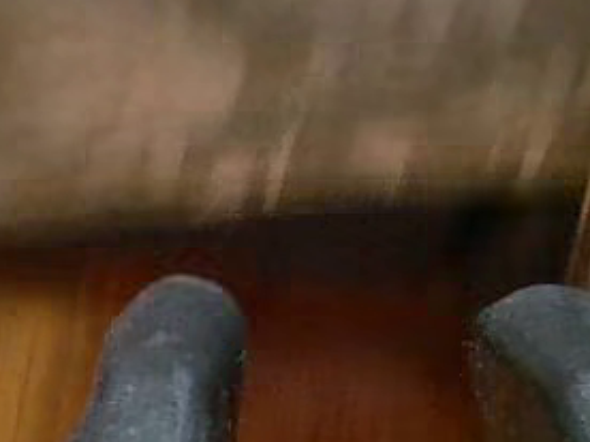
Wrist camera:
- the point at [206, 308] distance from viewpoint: 9cm
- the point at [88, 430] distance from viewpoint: 7cm
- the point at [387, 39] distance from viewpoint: 24cm
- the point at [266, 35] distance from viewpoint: 25cm
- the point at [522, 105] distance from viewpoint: 25cm
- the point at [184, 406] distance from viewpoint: 7cm
